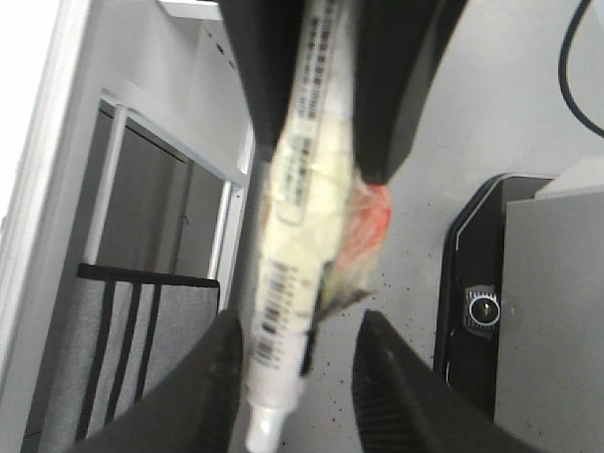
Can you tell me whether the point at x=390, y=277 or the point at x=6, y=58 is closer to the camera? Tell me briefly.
Closer: the point at x=6, y=58
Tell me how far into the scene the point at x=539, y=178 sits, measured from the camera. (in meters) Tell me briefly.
Maybe 0.892 meters.
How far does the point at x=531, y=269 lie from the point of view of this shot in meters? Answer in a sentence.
I'd say 0.726 meters.
